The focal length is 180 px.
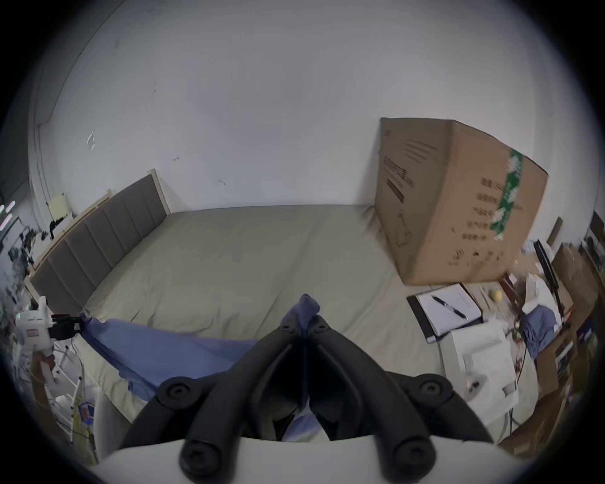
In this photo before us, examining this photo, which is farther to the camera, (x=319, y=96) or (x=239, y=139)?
(x=239, y=139)

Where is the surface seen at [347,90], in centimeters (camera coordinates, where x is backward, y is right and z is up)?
(-63.8, 21.4, 72.3)

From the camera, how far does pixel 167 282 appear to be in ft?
1.868

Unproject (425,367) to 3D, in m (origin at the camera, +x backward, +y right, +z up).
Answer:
(-0.297, 0.301, -0.304)

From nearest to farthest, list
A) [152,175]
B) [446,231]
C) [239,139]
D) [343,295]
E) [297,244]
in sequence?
[446,231]
[343,295]
[297,244]
[239,139]
[152,175]

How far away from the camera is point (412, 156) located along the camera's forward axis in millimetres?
446

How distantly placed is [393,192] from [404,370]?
627mm

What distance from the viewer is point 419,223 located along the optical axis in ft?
1.424

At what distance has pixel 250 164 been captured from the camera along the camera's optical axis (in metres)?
0.926

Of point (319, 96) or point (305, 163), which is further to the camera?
point (305, 163)

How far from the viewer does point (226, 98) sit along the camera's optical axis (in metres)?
0.697

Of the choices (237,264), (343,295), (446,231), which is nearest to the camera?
(446,231)

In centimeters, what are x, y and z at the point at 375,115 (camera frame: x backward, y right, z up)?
(-69.4, 36.2, 62.5)

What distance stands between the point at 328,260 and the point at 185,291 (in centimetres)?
53.3

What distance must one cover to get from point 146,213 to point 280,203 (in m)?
0.957

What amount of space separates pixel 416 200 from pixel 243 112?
909mm

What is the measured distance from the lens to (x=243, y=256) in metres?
0.680

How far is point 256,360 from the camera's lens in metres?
0.063

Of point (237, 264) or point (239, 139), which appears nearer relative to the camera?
point (237, 264)

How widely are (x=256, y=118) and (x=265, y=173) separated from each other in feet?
1.041

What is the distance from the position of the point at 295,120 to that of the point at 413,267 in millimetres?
831

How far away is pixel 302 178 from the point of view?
95.0 centimetres

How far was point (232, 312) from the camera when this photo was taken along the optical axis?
476 mm
